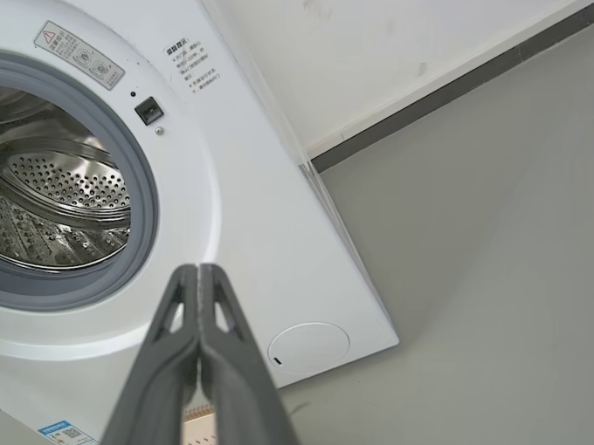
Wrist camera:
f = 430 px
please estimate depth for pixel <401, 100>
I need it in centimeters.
107.8 cm.
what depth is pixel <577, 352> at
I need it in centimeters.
About 57.6 cm.
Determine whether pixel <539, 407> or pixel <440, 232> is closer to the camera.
It's pixel <539, 407>.
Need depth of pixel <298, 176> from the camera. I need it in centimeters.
46.9 cm from the camera.
